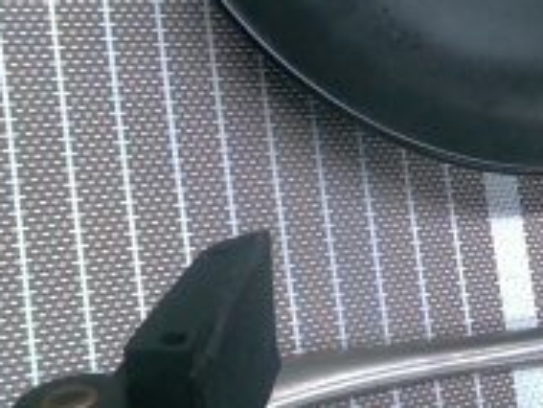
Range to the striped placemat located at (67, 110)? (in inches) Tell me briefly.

The distance between the lens and the striped placemat located at (67, 110) is 6.7 inches.

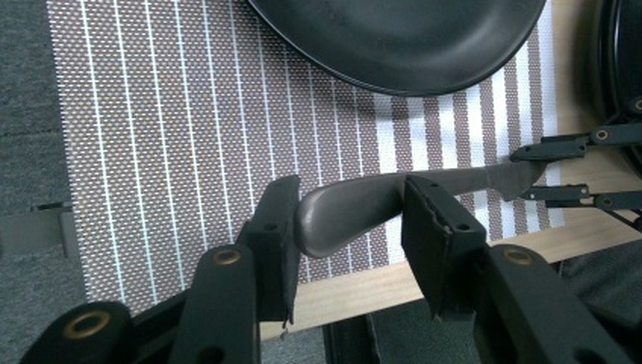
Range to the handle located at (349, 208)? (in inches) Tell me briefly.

The distance between the lens and the handle located at (349, 208) is 3.6 inches.

